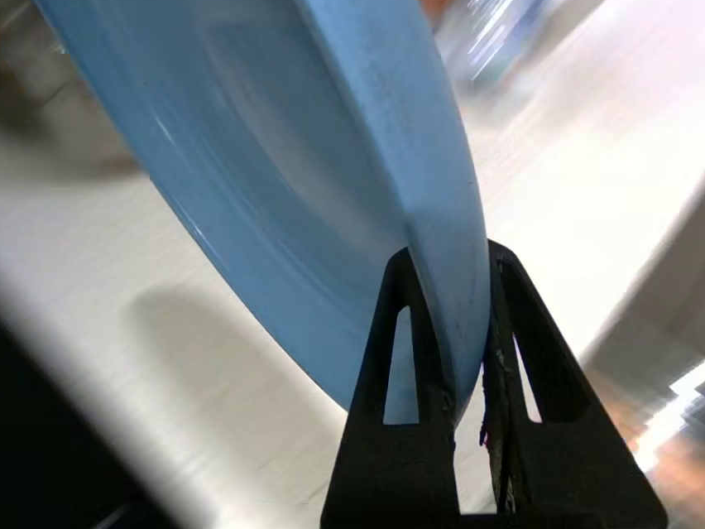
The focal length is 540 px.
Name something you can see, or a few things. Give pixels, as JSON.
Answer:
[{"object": "light-blue plate", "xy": [281, 140]}]

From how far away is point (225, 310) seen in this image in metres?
0.379

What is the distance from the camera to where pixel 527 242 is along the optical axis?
1.187 ft

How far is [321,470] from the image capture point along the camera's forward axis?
0.984ft

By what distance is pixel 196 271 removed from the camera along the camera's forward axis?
0.404m

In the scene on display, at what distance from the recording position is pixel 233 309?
37.8 centimetres

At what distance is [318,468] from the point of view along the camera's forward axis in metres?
0.301
